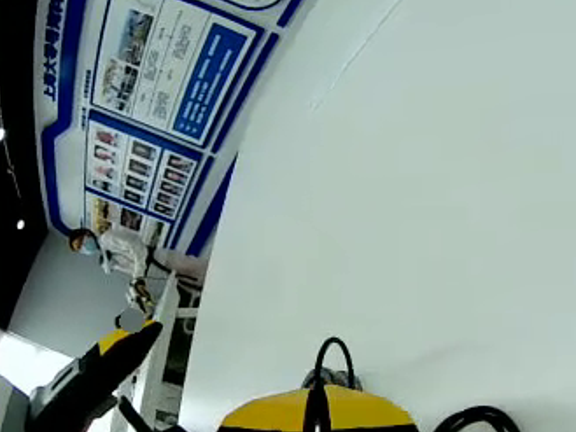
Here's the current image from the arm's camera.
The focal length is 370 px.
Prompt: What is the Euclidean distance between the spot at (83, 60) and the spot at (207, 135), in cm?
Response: Approximately 115.7 centimetres.

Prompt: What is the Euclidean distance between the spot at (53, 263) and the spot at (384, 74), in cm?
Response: Approximately 468.3 centimetres.

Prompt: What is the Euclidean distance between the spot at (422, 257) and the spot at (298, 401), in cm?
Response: Approximately 11.4 centimetres.

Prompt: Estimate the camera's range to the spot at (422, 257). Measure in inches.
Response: Approximately 7.1 inches.

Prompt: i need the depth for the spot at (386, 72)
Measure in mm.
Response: Approximately 308 millimetres.

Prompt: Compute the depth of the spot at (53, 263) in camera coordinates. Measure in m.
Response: Approximately 3.864 metres.

